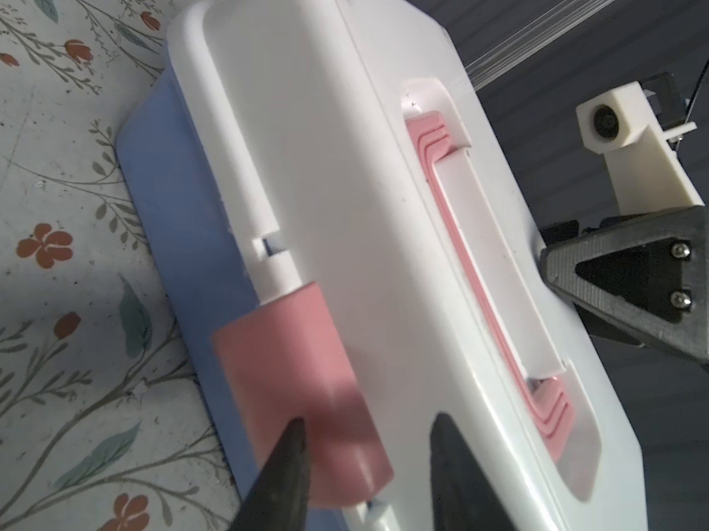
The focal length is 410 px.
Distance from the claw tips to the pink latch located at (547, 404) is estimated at 4 inches.
